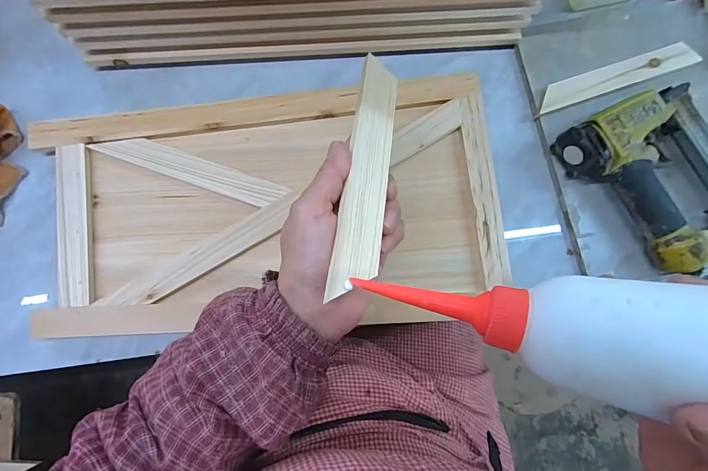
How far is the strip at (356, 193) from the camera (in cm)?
23.0
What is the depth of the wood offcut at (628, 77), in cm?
37.9
